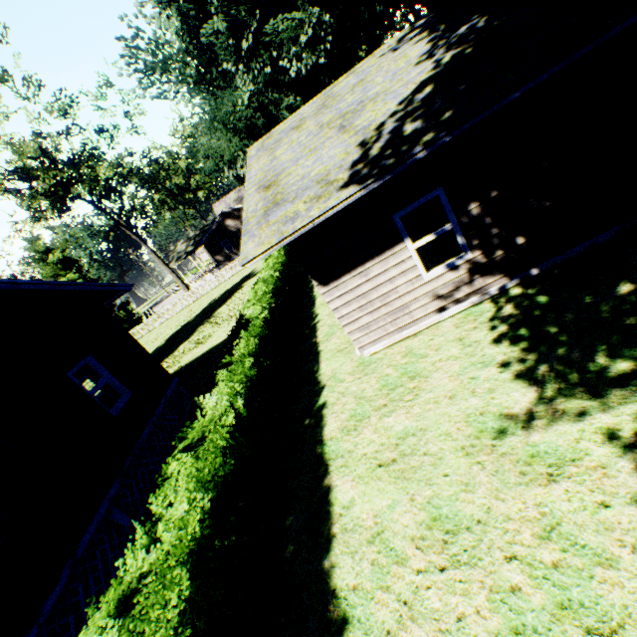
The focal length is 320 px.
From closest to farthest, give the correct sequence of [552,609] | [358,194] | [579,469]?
[552,609] → [579,469] → [358,194]

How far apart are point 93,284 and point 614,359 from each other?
12106 mm

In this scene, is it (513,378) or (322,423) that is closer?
(513,378)

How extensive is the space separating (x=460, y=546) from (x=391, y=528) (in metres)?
0.89

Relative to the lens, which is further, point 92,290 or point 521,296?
point 92,290

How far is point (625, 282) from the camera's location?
17.4ft

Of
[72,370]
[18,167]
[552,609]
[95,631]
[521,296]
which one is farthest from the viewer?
[18,167]

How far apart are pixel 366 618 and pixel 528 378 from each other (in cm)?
384

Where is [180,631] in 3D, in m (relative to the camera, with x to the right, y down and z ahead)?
(-1.30, 2.95, 3.01)

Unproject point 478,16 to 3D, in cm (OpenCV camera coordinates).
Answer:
(329, -623, 657)

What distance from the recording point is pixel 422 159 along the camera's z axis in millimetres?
5852

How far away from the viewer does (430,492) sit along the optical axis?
4.31m

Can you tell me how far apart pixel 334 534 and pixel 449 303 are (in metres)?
5.04

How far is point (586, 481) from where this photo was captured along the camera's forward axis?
11.4ft

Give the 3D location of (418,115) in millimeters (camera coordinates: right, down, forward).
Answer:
(1662, -3366, 5293)

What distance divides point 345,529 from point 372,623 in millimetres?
1124

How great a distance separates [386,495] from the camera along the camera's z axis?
4.62 meters

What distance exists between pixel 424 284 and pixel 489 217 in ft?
5.75

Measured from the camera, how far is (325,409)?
703cm

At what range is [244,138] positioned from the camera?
44219 millimetres

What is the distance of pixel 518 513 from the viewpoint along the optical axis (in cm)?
358

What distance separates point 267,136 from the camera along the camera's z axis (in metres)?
10.1

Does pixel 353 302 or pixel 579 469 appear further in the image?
pixel 353 302
